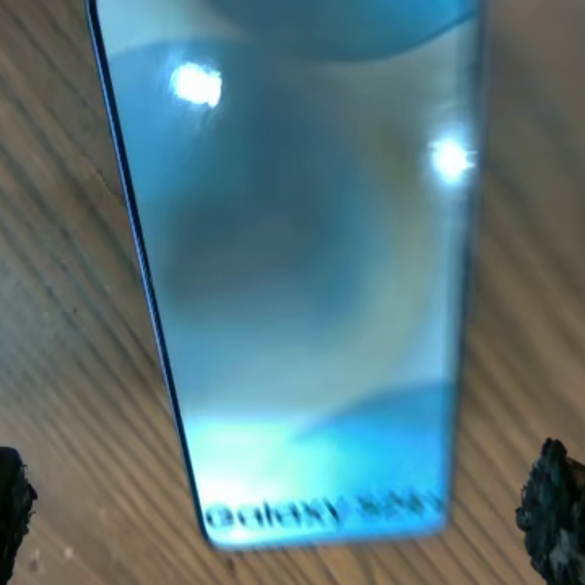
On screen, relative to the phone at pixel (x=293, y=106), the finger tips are lower.
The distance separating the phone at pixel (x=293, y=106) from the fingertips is 2.9in.
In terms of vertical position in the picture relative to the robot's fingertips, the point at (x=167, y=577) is further down.
